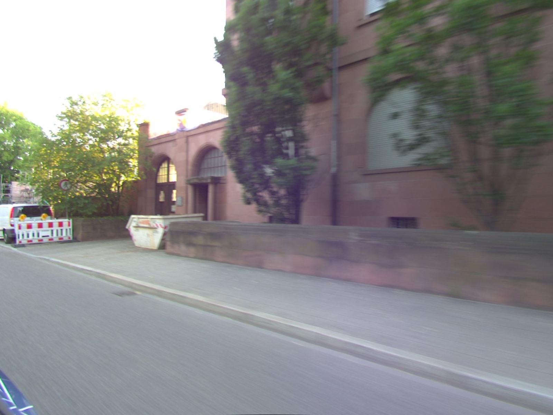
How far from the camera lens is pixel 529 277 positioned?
506 cm

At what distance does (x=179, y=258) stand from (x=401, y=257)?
696 cm

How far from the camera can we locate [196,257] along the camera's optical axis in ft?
33.8

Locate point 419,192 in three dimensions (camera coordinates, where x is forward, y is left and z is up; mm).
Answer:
(9010, -3701, 368)

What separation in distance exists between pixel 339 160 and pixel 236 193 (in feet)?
15.2

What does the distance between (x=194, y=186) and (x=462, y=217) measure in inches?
428

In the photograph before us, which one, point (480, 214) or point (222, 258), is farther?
point (222, 258)

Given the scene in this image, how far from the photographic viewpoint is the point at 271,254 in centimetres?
841

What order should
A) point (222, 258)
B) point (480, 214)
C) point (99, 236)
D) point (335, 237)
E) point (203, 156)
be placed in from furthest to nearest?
point (99, 236), point (203, 156), point (222, 258), point (480, 214), point (335, 237)

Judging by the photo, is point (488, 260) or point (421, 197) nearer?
point (488, 260)

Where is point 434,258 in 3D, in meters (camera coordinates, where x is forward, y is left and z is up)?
(5.95, -2.70, -0.85)

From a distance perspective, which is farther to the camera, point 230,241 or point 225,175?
point 225,175

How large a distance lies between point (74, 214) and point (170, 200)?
4.51m

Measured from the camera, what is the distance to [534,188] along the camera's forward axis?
746cm

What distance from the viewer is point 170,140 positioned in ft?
56.2

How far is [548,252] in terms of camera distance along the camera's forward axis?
197 inches

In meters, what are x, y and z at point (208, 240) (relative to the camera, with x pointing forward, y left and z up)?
(10.06, 1.98, -0.93)

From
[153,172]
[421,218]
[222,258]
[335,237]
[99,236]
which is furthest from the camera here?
[153,172]

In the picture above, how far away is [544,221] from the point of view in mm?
7324

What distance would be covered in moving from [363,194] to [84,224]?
1356 centimetres

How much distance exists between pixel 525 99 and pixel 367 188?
18.0 feet

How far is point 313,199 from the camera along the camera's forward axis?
1120 cm

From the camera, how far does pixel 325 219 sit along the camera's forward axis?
10862 mm
